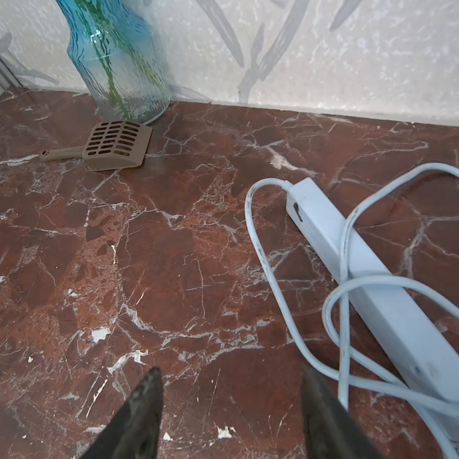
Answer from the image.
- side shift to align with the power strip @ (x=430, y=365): Right: 14.1 centimetres.
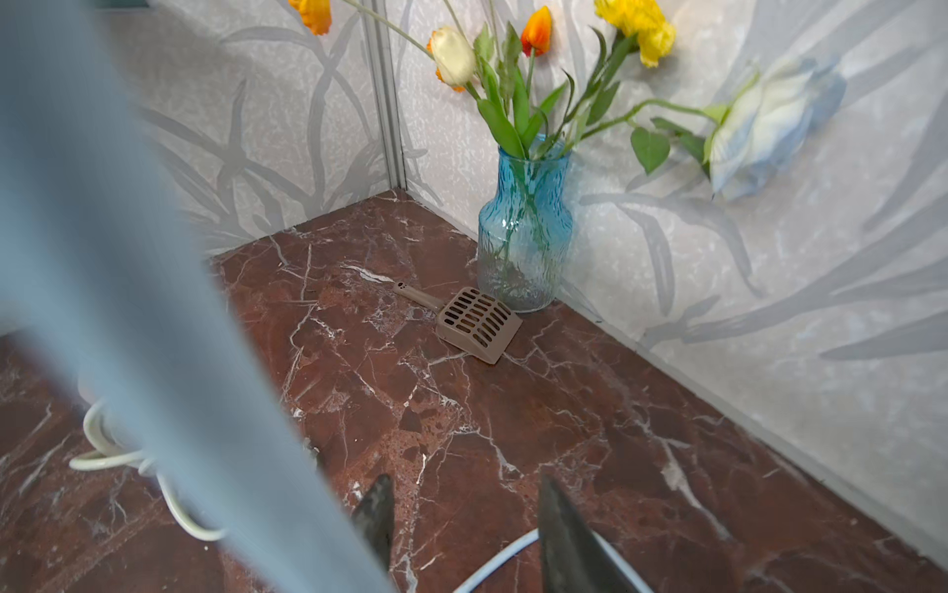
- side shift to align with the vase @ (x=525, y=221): Right: 7.2 centimetres.
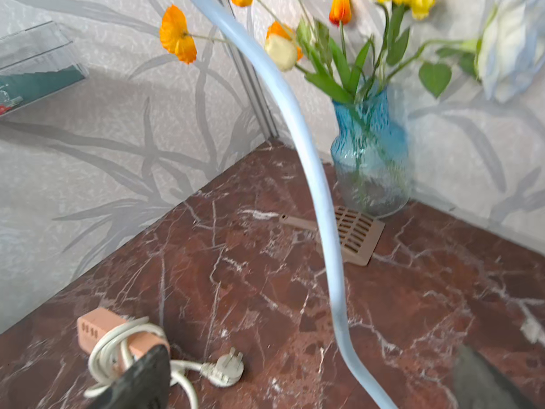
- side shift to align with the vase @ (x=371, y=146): Right: 9.0 centimetres.
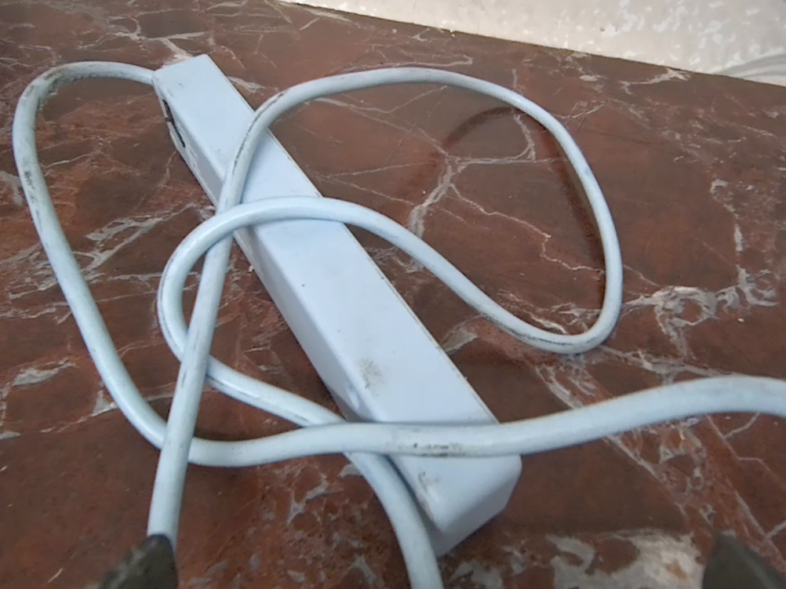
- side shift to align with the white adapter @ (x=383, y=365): Left: 1.7 centimetres.
